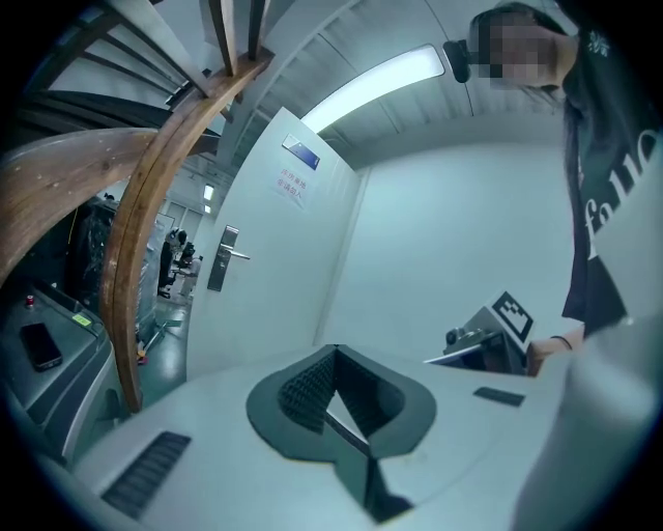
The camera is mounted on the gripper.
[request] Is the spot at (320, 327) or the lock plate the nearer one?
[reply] the lock plate
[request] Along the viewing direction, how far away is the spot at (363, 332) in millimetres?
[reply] approx. 974 mm
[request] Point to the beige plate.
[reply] There isn't a beige plate in this view.
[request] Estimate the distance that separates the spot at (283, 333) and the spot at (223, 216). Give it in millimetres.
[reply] approx. 803 mm
